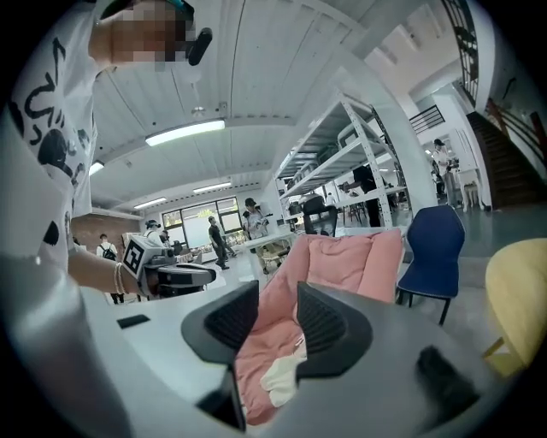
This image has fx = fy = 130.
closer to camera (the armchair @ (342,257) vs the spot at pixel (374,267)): The spot at pixel (374,267).
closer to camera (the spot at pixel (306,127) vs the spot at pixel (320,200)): The spot at pixel (320,200).
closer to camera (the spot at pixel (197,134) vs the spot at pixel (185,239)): The spot at pixel (197,134).
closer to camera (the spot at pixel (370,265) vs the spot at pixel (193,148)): The spot at pixel (370,265).
